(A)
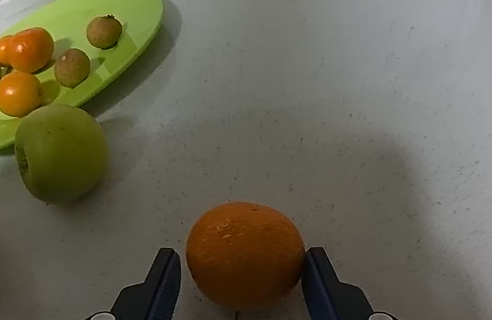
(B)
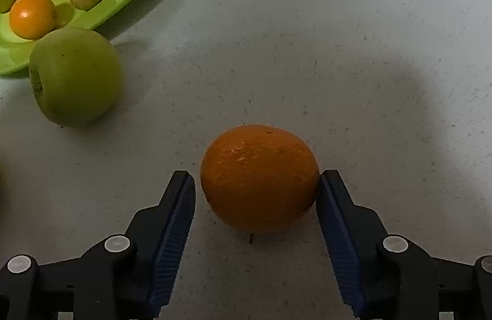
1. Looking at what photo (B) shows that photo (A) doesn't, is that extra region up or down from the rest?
Down
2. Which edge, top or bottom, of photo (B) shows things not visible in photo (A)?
Bottom
